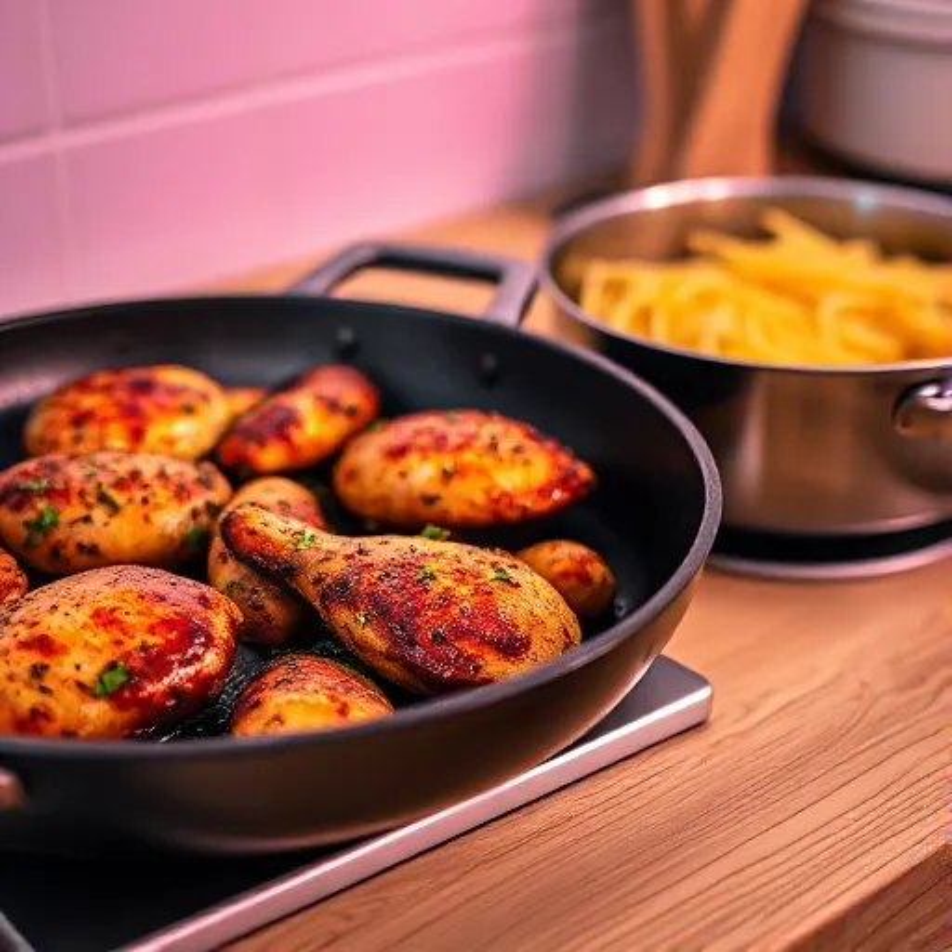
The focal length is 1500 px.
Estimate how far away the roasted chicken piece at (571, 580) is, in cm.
89.2
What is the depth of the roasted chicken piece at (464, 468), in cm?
94.0
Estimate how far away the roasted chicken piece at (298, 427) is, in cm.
100.8
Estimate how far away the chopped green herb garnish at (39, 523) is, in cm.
88.3
